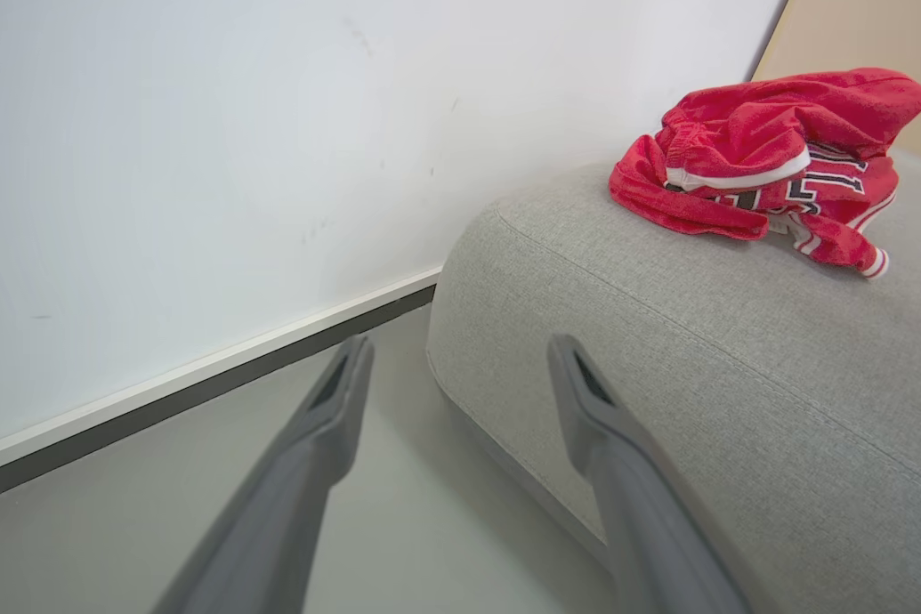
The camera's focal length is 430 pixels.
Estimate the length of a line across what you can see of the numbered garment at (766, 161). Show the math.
Physical size: about 13.5 cm
Endpoints: (748, 240), (787, 78)
Size in pixels = sqrt((787 - 748)^2 + (240 - 78)^2) = 167 px
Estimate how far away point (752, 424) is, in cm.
28.7
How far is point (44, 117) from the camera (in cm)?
33.4
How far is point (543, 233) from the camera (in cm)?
39.6
